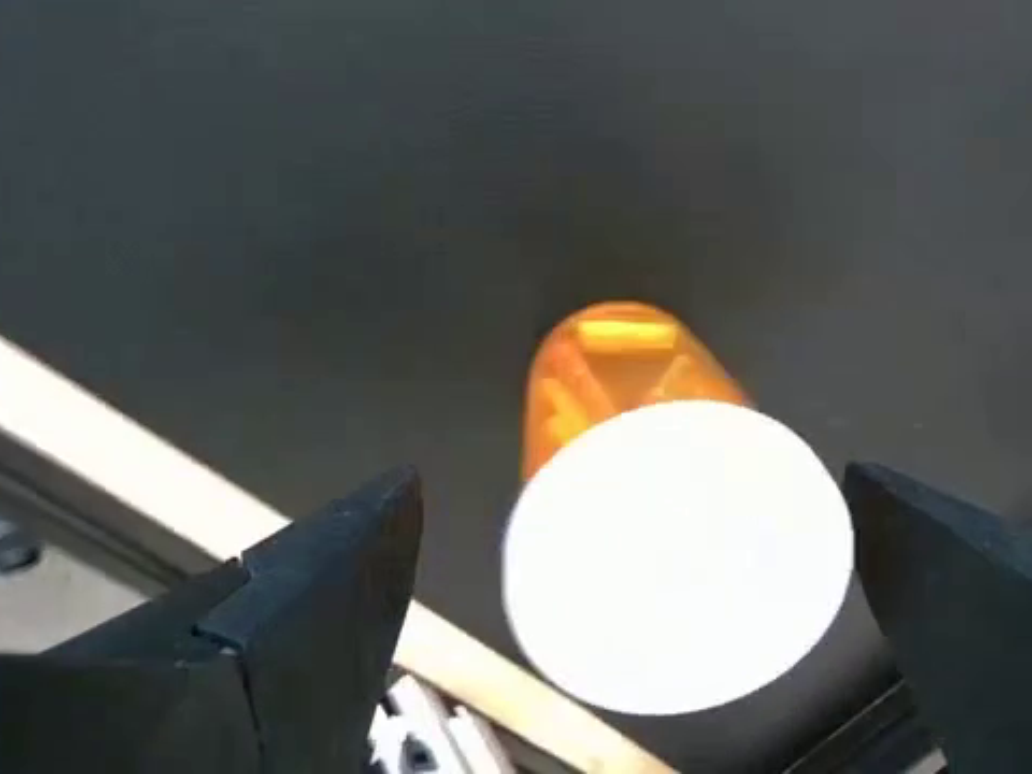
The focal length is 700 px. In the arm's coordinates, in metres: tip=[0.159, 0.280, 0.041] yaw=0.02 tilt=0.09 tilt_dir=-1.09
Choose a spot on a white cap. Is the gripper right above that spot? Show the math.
White cap: at (678, 553)
Going straight down, the gripper lands at: (653, 506)
Gap right in the picture ≈ 0.001 m
Gap up in the picture ≈ 0.000 m
Picture right, in the arm's axes = (cos(yaw), sin(yaw)) = (cos(0.02), sin(0.02)) = (1.000, 0.020)
Picture up, in the arm's axes = (-sin(yaw), cos(yaw)) = (-0.020, 1.000)
Move = gap right · picture right + gap up · picture up = 0.001 · (1.000, 0.020) + 0.000 · (-0.020, 1.000) = (0.001, 0.000) m
New position = tip + move = (0.159, 0.280) + (0.001, 0.000) = (0.160, 0.280) m
Length of the move = √(0.001² + 0.000²) = 0.001 m
Lined up (within 0.02 m)? 0.001 < 0.02, so yes
